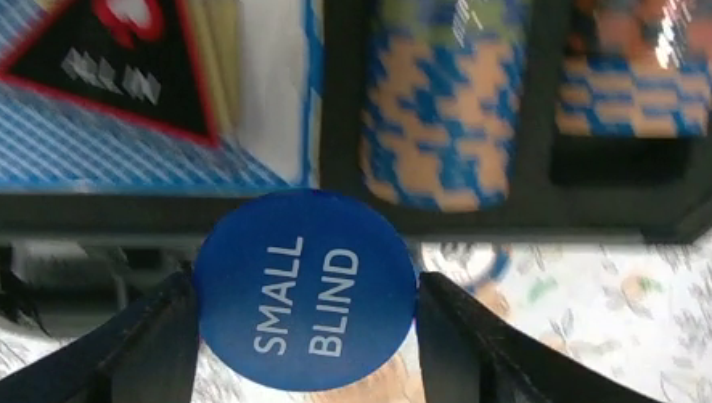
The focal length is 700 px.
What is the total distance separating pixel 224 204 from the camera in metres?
0.184

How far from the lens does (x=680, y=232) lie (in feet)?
0.666

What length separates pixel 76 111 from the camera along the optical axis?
161mm

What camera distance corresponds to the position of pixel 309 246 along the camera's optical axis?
0.465 feet

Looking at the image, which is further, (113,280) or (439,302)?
(113,280)

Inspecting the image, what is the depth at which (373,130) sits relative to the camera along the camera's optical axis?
17.5cm

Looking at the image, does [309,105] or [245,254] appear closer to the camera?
[245,254]

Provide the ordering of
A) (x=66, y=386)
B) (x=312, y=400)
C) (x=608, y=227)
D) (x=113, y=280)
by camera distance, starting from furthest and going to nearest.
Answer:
1. (x=312, y=400)
2. (x=113, y=280)
3. (x=608, y=227)
4. (x=66, y=386)

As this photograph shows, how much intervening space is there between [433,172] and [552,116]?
39mm

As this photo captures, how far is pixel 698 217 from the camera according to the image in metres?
0.202

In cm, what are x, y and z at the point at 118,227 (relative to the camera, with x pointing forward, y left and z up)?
(18.5, 6.5, -0.7)

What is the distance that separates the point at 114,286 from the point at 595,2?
0.552 feet

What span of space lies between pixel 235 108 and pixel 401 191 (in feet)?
0.151

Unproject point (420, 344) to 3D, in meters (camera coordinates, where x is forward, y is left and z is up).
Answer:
(0.144, -0.013, -0.029)

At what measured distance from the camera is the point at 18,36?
153 millimetres

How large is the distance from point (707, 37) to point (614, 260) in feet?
0.378

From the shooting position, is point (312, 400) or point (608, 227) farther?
point (312, 400)

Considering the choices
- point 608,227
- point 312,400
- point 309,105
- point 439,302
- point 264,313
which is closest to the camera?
point 439,302

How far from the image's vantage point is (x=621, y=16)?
16.9 cm

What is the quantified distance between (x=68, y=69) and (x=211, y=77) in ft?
0.107

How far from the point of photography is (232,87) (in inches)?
6.40

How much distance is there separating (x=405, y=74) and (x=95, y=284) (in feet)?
0.439

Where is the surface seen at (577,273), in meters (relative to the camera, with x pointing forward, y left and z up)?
(0.266, -0.082, -0.027)
